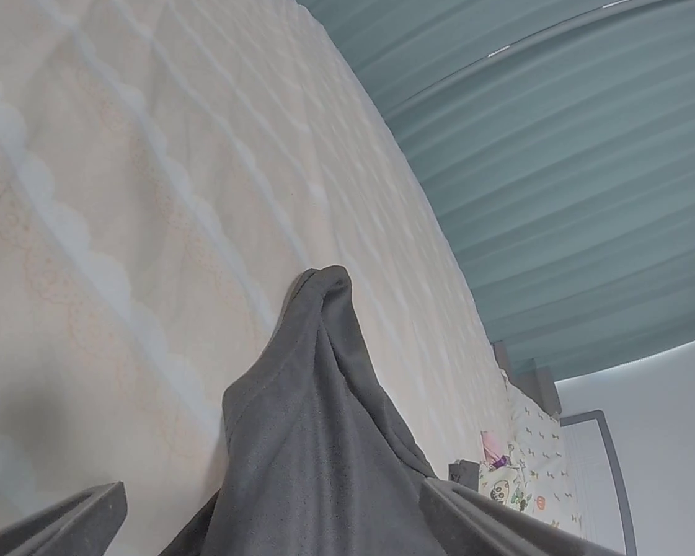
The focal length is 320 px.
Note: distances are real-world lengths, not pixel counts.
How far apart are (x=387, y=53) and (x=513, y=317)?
4.494 ft

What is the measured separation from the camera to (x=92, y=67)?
5.30 inches

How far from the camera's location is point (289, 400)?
0.167 m

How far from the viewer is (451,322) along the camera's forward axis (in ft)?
2.323

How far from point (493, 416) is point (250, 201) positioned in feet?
3.040

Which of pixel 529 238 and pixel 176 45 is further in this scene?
pixel 529 238

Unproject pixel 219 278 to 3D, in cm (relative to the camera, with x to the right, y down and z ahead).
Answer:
(-6.9, -0.1, 16.6)

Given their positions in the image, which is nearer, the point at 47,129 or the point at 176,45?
the point at 47,129

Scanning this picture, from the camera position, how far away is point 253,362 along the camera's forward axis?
0.165 meters

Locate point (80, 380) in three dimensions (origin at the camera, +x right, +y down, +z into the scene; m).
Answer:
(-0.094, 0.034, 0.085)

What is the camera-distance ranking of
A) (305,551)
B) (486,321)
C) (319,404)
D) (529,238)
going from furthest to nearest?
(486,321) → (529,238) → (319,404) → (305,551)

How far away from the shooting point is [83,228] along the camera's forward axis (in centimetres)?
10.7

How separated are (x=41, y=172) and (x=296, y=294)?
15.8cm

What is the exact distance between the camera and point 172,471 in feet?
0.332

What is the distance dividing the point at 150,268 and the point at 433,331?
470 millimetres

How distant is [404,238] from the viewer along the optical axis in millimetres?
585

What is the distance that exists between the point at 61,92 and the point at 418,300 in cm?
48.6

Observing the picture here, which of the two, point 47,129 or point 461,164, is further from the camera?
point 461,164

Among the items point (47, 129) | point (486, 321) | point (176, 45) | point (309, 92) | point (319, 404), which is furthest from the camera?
point (486, 321)

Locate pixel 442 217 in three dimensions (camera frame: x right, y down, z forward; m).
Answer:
(0.445, -0.283, 1.530)

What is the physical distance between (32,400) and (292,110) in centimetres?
38.3

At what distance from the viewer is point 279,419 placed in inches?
6.15

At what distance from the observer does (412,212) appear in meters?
0.760
